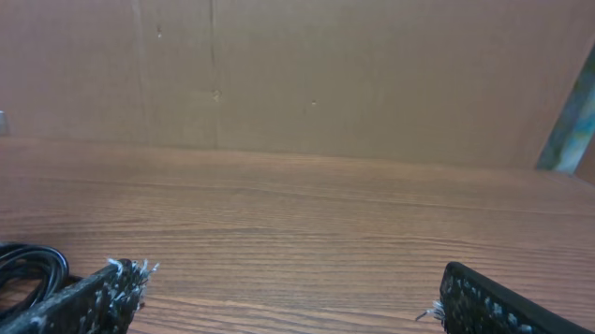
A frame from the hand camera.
Question: Is pixel (x=286, y=16) less than 0.33 meters out from the lens? Yes or no?
Answer: No

Question: Please give distance of the brown cardboard wall @ (x=373, y=74) from pixel (x=530, y=152). [m] Digits only.
Answer: 0.371

Question: Let me know the depth of the brown cardboard wall @ (x=373, y=74). [m] Digits only.
Answer: 0.568

Question: Verify: pixel (x=447, y=311) has smaller depth from the camera than pixel (x=293, y=225). Yes or no?
Answer: Yes

Question: State how much farther from the camera pixel (x=113, y=17) is than pixel (x=546, y=283). [m] Digits only.
Answer: 0.196

Question: What is the distance between the camera and pixel (x=275, y=68), in m? Digits only.
Answer: 0.569

Question: From where this photo was taken, how far away is pixel (x=530, y=152), in m? Digits only.
Answer: 0.624

